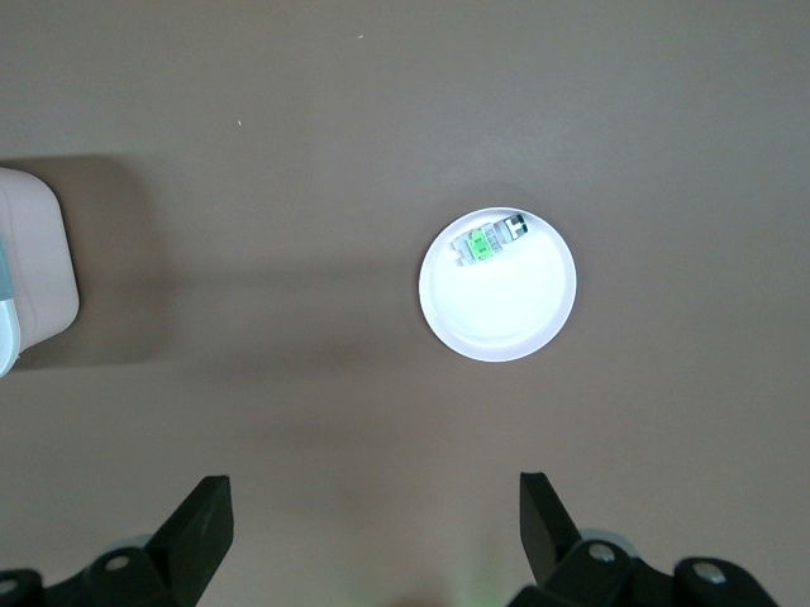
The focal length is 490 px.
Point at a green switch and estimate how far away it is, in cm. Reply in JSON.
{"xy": [479, 245], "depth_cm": 55.5}
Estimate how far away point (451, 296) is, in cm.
59.4
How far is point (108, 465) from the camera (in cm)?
65.7
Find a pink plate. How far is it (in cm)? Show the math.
Pixel: (508, 318)
Edge pixels: (418, 285), (576, 285)
Size in the image = 576 - 418 = 158 px
Real size: about 18.8 cm
Depth = focal length * real size / size in the image = 490 * 18.8 / 158 = 58.3 cm
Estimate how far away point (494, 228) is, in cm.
55.2
